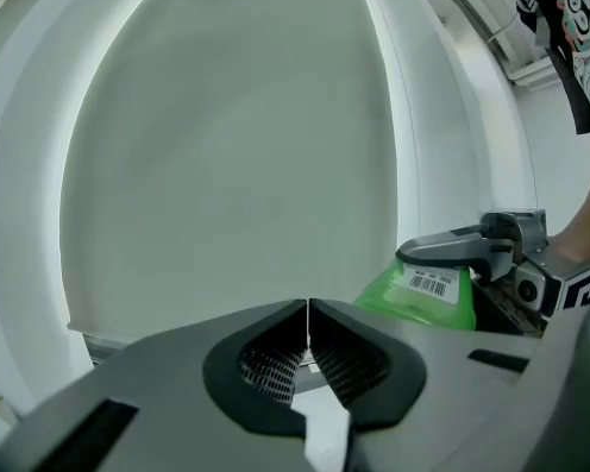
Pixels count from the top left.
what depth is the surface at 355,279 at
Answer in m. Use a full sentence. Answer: The camera sees the surface at 355,279 at a depth of 0.404m.
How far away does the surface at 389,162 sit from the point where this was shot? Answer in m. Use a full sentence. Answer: Measured from the camera, the surface at 389,162 is 0.401m away.
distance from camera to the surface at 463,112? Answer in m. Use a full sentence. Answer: From the viewpoint of this photo, the surface at 463,112 is 0.286m away.
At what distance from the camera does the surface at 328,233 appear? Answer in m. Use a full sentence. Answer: The surface at 328,233 sits 0.369m from the camera.
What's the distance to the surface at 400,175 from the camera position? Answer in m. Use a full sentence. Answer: Along the camera's viewing axis, the surface at 400,175 is 0.420m out.
